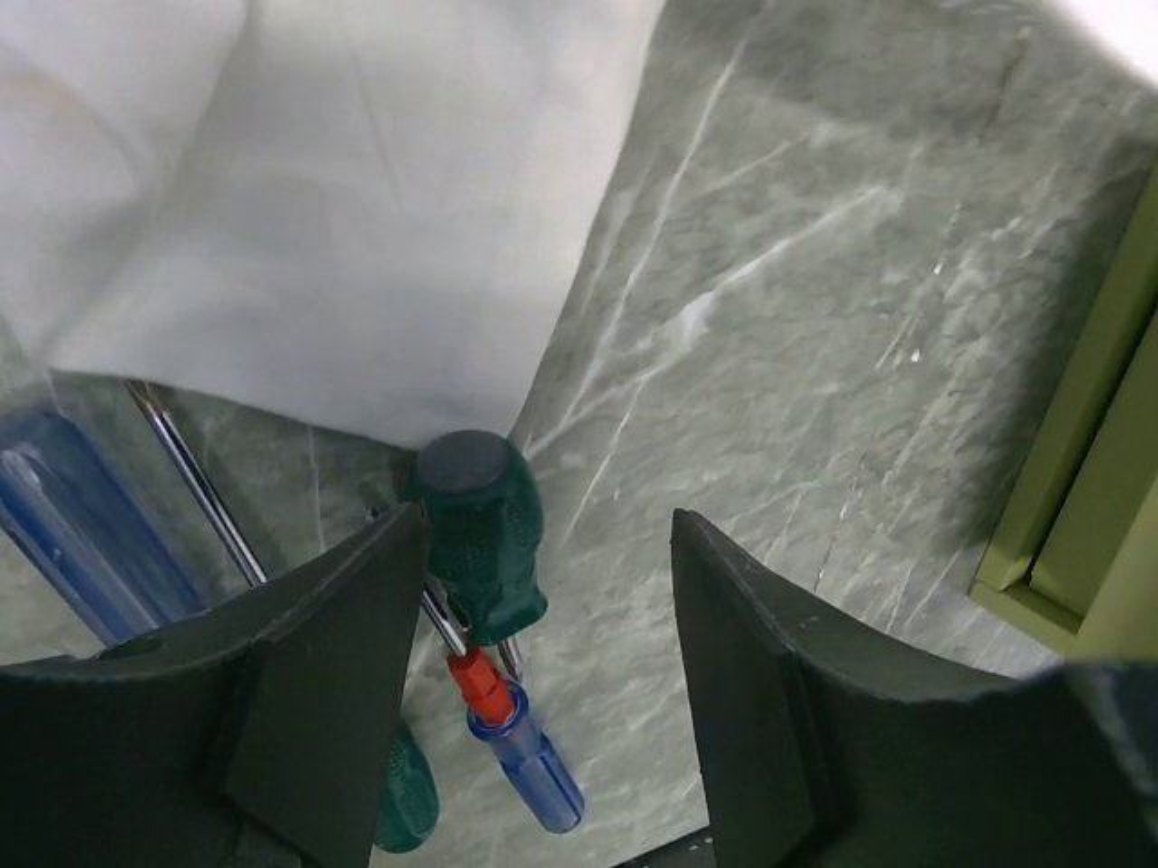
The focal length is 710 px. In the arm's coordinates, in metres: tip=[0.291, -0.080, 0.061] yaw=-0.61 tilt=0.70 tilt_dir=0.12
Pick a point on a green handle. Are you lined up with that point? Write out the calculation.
Green handle: at (473, 483)
Spot straight below the gripper: (505, 482)
Error right in the picture ≈ -0.007 m
Error up in the picture ≈ 0.001 m
Picture right, in the arm's axes = (cos(yaw), sin(yaw)) = (cos(-0.61), sin(-0.61)) = (0.820, -0.573)
Picture up, in the arm's axes = (-sin(yaw), cos(yaw)) = (0.573, 0.820)
Move = error right × picture right + error up × picture up = -0.007 × (0.820, -0.573) + 0.001 × (0.573, 0.820) = (-0.005, 0.005) m
Target = tip + move = (0.291, -0.080) + (-0.005, 0.005) = (0.286, -0.075) m
Distance to move = √((-0.005)² + 0.005²) = 0.007 m
Lined up (within 0.02 m)? 0.007 < 0.02, so yes
